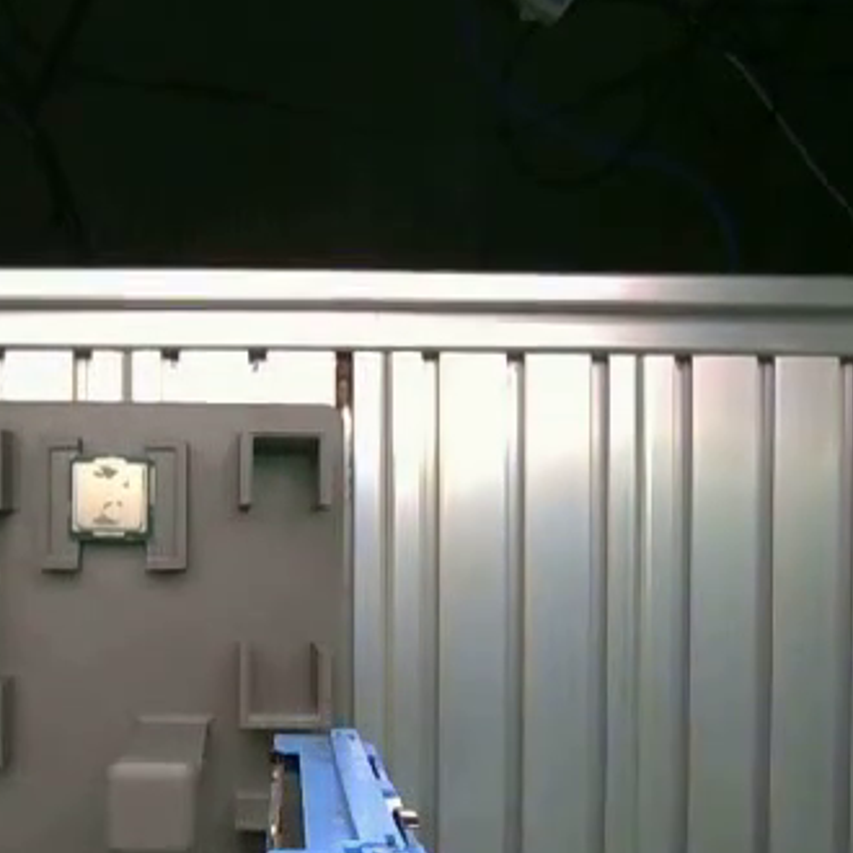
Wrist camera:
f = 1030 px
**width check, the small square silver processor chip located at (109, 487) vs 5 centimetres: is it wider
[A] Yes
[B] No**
[B] No

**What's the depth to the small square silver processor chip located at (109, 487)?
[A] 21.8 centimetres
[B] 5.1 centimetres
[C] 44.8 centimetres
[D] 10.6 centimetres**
[C] 44.8 centimetres

